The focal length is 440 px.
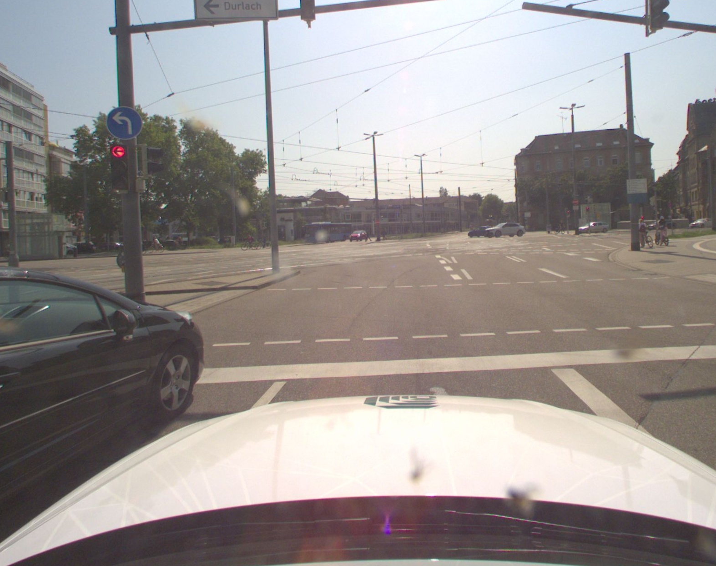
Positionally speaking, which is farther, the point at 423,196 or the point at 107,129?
the point at 423,196

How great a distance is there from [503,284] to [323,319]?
6.07 meters

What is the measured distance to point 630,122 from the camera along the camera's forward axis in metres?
21.4

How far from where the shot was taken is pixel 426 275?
15.1 m

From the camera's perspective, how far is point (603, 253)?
70.7 feet

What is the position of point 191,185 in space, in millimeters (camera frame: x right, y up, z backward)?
(-27848, 16426, -75962)

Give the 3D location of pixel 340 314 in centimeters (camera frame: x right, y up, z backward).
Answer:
(-28, -54, -830)

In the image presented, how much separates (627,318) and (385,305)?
4371mm

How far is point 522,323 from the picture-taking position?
7.01 m

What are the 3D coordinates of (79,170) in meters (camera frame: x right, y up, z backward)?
(-35.74, 14.61, -59.13)

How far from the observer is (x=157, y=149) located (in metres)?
8.25

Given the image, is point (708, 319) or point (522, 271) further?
point (522, 271)

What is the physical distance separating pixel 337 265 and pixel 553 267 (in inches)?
360

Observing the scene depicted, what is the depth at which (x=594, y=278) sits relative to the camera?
1271 centimetres

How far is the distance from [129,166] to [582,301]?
6254 centimetres

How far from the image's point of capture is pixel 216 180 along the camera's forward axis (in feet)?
229

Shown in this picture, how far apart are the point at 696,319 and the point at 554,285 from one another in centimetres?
479

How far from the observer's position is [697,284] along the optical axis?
35.5 feet

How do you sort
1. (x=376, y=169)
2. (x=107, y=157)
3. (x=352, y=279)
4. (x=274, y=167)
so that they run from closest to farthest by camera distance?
(x=352, y=279) < (x=274, y=167) < (x=376, y=169) < (x=107, y=157)

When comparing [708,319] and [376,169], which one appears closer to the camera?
[708,319]

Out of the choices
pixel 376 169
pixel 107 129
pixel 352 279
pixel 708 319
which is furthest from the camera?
pixel 376 169

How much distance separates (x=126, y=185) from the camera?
58.9m

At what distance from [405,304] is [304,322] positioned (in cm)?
243
